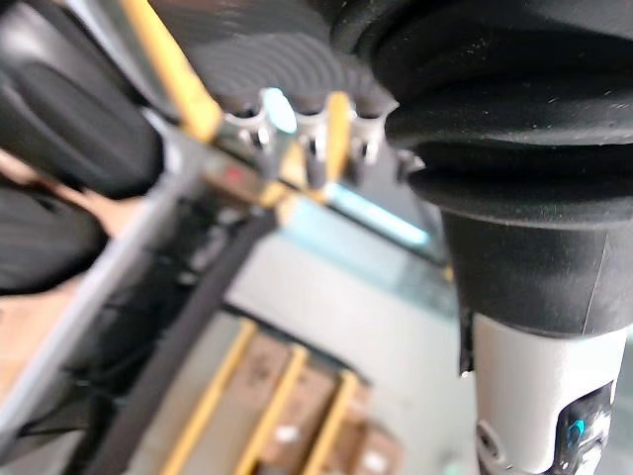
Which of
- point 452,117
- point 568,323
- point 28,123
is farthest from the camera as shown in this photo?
point 28,123

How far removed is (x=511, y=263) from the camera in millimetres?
71

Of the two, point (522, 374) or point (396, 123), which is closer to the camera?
point (396, 123)

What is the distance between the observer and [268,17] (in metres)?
0.08

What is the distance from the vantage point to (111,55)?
12.40 inches

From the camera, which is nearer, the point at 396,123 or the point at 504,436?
the point at 396,123

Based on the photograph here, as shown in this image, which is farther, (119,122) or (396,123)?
(119,122)

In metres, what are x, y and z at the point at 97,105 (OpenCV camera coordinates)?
(-0.248, -0.154, 0.321)

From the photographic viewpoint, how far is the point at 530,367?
0.10 m

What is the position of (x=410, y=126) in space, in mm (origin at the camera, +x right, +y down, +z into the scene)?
(19, -27, 67)

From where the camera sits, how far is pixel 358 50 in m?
0.07

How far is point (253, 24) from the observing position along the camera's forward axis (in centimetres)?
7.7

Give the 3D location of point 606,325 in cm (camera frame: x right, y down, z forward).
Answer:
(8.0, 2.2, 8.6)

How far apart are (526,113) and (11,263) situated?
1.485 ft

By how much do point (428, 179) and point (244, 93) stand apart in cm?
6.9

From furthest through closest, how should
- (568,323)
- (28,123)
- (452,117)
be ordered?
(28,123) → (568,323) → (452,117)

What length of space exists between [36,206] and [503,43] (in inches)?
16.53

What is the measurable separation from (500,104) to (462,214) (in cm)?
2.3

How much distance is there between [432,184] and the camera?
0.07 meters

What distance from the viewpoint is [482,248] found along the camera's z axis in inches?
2.87

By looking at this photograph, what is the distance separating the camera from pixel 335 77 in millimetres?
92

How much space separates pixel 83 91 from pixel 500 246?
40.3cm
